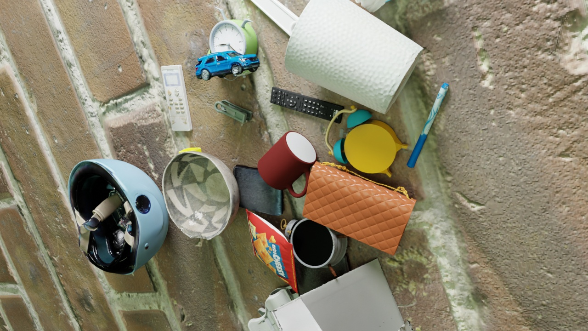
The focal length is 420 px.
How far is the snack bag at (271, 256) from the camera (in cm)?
83.2
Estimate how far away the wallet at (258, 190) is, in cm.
83.9
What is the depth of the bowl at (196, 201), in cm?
84.1
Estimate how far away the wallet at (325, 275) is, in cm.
82.6
